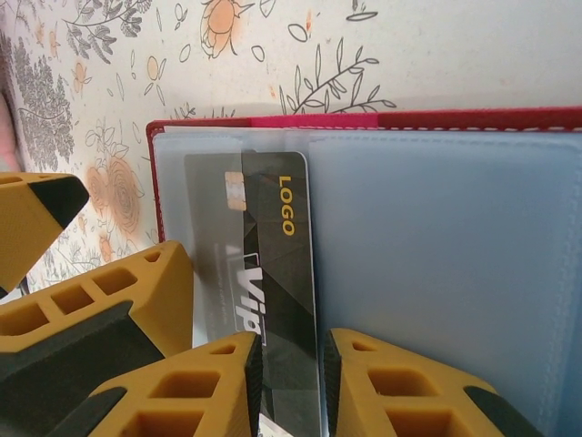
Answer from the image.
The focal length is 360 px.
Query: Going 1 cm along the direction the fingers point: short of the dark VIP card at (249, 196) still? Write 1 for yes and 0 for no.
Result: 1
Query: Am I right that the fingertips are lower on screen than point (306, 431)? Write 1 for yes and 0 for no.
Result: 0
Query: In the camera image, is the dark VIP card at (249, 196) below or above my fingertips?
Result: above
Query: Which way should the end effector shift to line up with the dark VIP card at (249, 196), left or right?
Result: left
